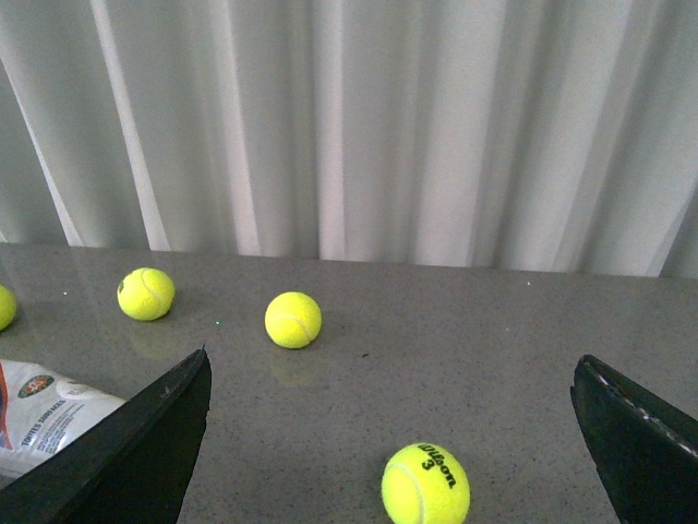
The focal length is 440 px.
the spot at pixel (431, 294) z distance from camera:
25.1 in
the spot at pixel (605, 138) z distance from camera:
24.1 in
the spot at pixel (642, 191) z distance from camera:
25.9 in
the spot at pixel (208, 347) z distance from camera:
20.8 in
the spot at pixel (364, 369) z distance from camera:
19.6 in
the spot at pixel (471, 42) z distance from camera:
21.7 in
